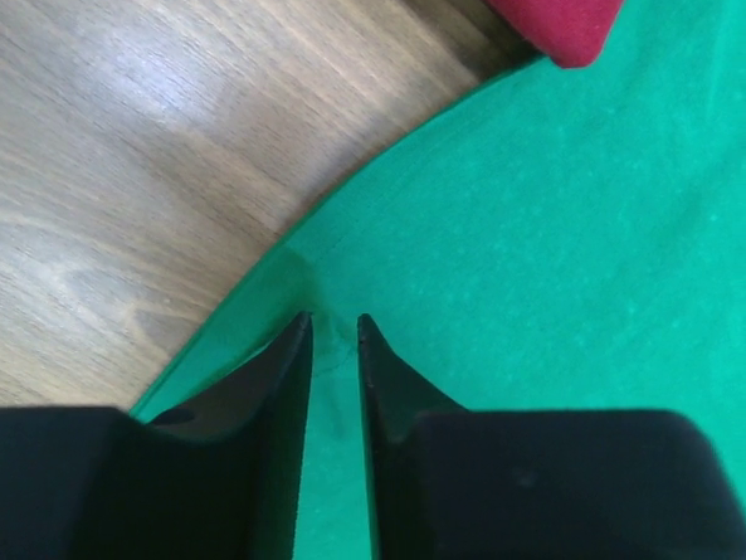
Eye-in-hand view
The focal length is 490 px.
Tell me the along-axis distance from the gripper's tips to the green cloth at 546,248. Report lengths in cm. 4.5 cm
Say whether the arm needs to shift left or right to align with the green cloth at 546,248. right
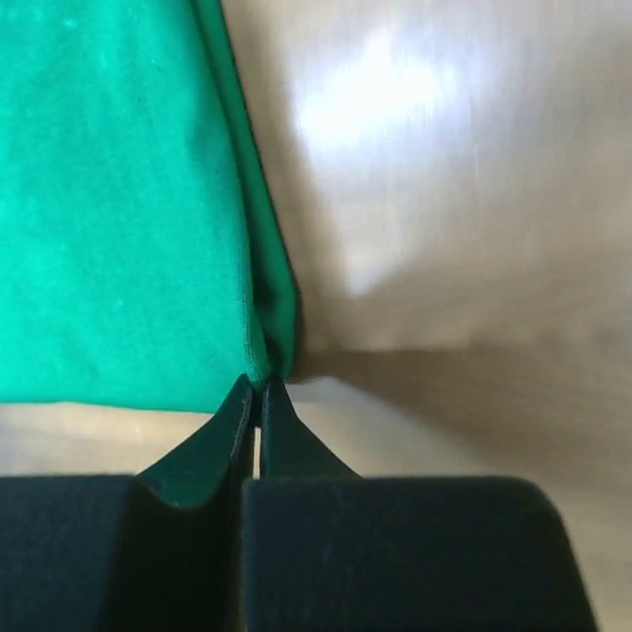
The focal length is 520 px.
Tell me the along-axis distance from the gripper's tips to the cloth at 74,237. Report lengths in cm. 5.9 cm
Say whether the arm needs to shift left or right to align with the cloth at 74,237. left
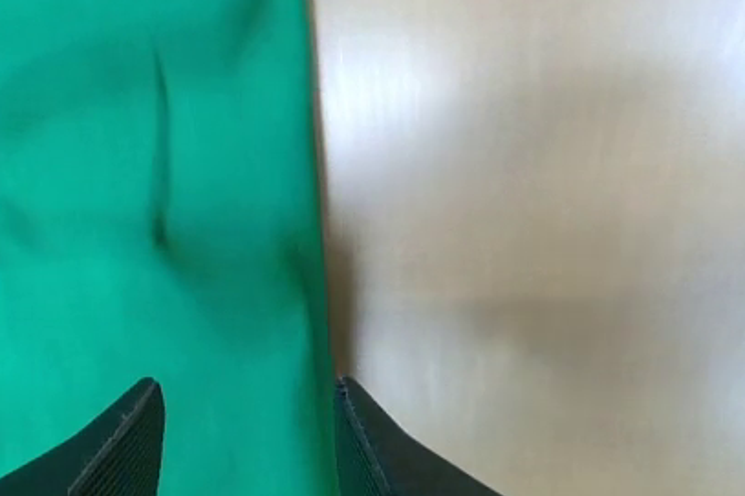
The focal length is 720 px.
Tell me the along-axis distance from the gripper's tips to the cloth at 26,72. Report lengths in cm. 12.2 cm
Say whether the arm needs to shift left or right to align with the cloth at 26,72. left
